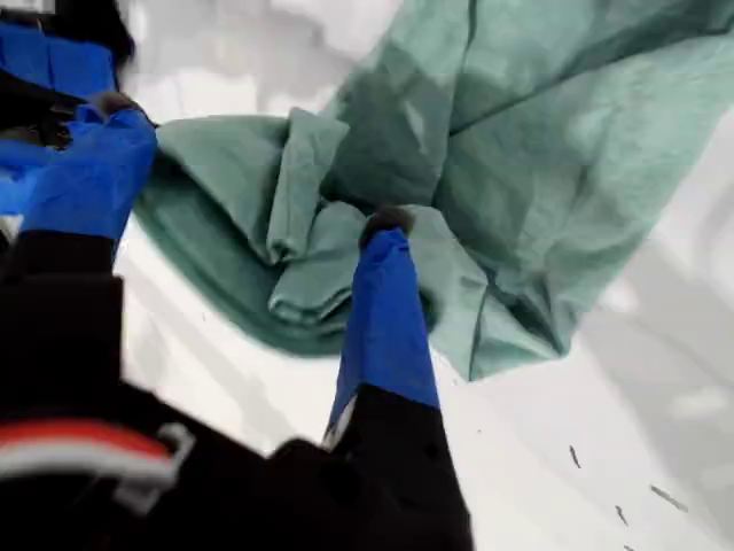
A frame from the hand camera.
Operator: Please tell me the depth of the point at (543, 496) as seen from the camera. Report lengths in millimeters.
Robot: Roughly 310 mm.
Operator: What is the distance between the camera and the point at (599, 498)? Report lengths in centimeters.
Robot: Close to 29.2 cm.
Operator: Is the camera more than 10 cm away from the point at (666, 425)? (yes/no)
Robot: yes
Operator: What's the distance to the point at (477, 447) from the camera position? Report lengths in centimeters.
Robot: Estimated at 33.5 cm.
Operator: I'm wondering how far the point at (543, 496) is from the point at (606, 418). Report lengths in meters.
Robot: Roughly 0.060 m.
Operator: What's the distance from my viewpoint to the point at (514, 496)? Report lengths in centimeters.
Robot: Roughly 32.1 cm from the viewpoint.
